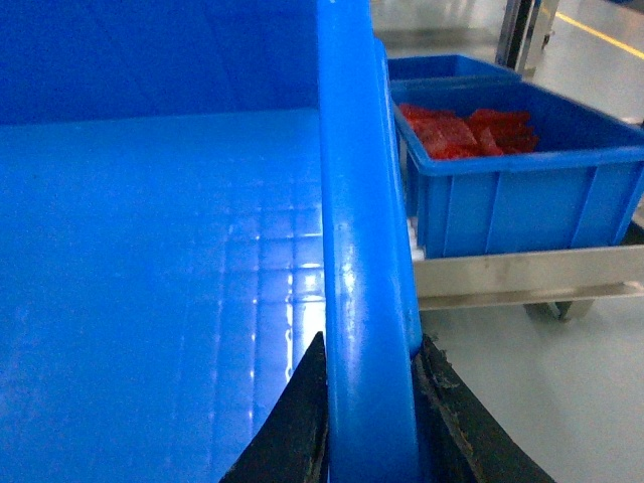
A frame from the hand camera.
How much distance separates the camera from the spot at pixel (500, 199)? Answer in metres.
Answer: 0.585 metres
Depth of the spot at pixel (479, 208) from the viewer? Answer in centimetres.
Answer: 59.4 centimetres
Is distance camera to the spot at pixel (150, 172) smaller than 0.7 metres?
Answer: yes
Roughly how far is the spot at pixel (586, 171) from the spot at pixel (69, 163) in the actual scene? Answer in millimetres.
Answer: 616 millimetres
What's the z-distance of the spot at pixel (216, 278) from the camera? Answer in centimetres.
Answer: 25.5 centimetres
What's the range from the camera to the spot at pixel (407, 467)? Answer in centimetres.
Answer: 6.8 centimetres
